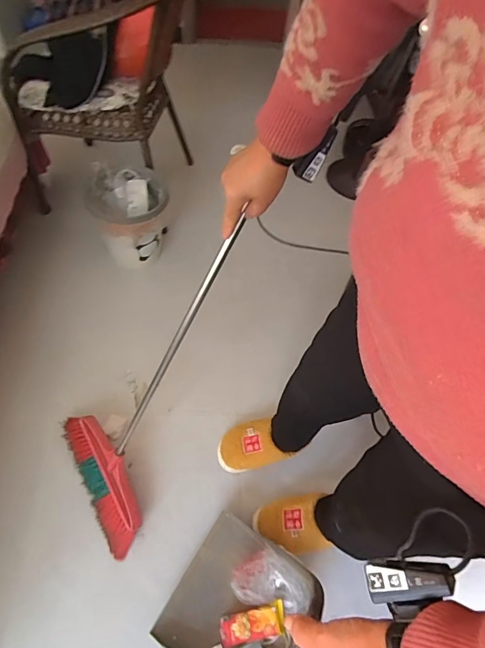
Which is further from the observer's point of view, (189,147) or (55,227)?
(189,147)

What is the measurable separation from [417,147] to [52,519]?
111.3cm

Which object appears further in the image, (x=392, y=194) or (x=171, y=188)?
(x=171, y=188)

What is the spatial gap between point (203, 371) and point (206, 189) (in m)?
1.183

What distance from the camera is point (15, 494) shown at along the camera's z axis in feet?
3.145

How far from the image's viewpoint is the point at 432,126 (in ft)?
0.703

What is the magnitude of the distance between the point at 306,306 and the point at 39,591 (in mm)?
1264

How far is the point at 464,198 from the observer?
0.653 ft

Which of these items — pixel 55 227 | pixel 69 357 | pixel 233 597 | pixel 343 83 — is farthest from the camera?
pixel 55 227

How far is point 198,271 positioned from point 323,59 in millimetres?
1229

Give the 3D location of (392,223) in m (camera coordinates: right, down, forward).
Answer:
(0.087, -0.059, 0.240)

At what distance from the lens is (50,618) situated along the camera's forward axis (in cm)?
84.8

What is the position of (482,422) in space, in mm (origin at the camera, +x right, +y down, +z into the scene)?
(127, 53, 214)

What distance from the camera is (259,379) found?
122.2 cm

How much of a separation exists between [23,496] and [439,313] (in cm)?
110.3

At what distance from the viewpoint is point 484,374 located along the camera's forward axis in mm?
207

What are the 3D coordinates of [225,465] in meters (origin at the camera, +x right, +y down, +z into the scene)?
(-0.048, 0.382, 1.033)

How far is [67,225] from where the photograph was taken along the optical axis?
1.636m

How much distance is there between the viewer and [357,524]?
0.581m

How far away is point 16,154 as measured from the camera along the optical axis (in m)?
1.236

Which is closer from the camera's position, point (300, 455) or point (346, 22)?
point (346, 22)

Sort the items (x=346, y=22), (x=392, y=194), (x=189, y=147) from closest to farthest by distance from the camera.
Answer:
1. (x=392, y=194)
2. (x=346, y=22)
3. (x=189, y=147)

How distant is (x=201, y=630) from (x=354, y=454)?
583 millimetres
